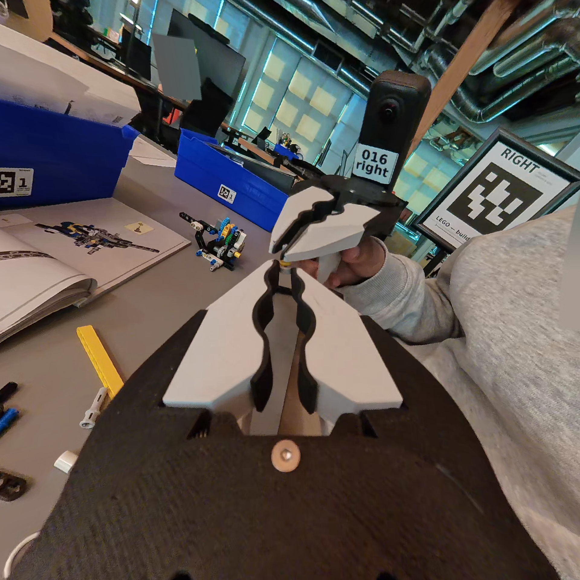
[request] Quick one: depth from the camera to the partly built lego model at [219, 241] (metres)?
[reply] I'd estimate 0.373m.
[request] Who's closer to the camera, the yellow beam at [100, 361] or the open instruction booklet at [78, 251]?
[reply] Looks like the yellow beam.
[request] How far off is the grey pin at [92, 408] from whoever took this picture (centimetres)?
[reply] Estimated at 14.7cm.
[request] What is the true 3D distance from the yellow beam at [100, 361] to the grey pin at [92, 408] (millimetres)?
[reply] Around 33mm, point to point.
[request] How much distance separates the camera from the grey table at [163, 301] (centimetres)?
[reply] Roughly 25.4cm.
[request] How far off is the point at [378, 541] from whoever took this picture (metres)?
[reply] 0.040m.
